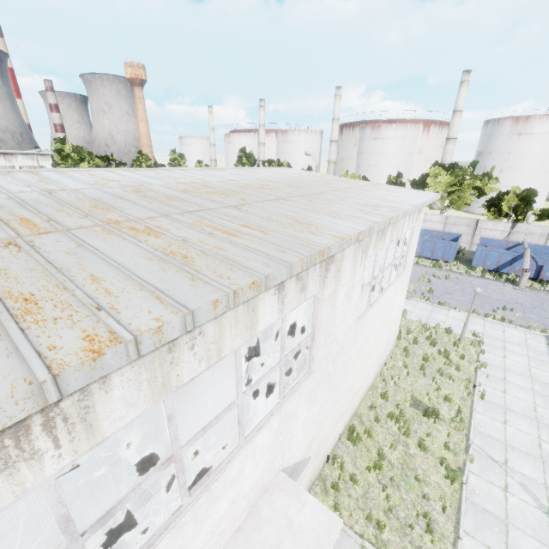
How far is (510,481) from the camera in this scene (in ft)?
28.8

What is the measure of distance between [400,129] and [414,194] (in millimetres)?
59940

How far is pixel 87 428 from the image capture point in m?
2.32

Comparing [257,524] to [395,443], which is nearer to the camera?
[257,524]

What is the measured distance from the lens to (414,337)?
15344 mm

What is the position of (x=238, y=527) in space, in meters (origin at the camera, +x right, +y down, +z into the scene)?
(-0.66, 4.69, 5.08)

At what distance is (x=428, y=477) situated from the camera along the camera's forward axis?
8.85 meters

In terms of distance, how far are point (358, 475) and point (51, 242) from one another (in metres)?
10.3

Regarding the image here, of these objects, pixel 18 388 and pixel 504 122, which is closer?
pixel 18 388

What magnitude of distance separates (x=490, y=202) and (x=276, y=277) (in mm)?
39106

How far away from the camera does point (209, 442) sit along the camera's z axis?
972 centimetres

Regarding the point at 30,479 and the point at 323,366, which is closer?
the point at 30,479

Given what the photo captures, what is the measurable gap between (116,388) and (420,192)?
12933 millimetres

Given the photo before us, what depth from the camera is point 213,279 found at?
2.93 m

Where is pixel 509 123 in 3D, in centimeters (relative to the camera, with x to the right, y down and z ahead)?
(4129, -2665, 4831)

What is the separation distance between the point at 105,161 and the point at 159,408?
83.2 m

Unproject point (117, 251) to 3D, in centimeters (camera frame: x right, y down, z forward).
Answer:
(-189, -27, 332)

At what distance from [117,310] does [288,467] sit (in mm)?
6140

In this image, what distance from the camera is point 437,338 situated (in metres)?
15.9

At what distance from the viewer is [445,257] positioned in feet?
91.2

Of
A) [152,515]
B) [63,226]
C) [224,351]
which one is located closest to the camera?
[224,351]

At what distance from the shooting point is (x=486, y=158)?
52281mm

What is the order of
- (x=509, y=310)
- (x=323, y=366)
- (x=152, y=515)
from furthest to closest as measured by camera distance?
(x=509, y=310), (x=152, y=515), (x=323, y=366)
